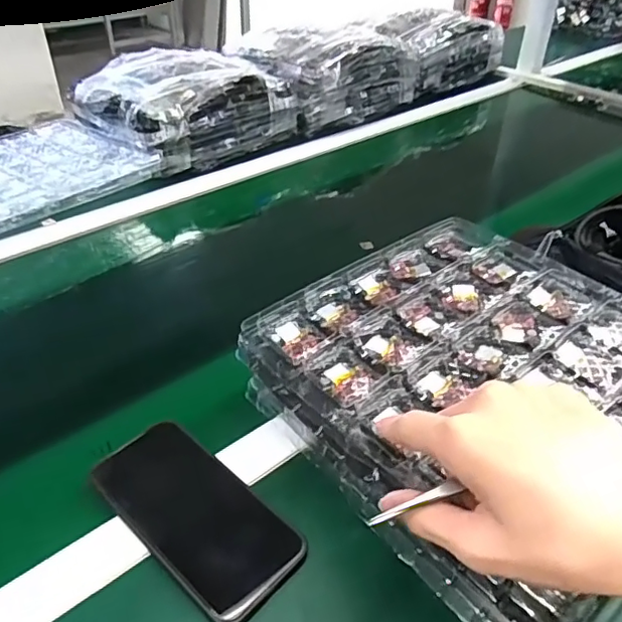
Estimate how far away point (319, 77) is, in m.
1.02
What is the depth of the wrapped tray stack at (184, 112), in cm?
95.8
